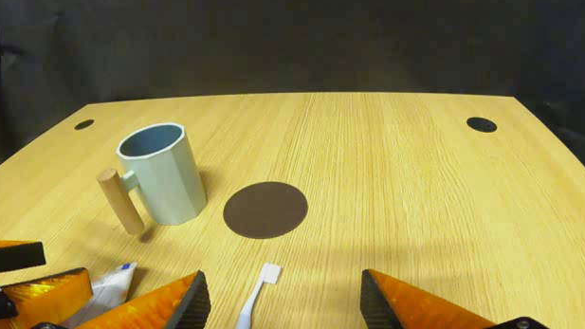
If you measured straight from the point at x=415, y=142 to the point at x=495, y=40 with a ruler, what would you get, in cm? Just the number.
27.0
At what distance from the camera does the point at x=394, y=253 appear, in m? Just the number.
0.233
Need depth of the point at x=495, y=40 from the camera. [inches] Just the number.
15.1
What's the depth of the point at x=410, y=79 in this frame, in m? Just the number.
0.489
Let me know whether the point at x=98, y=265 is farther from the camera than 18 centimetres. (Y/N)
Y
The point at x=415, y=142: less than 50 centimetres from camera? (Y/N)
Y
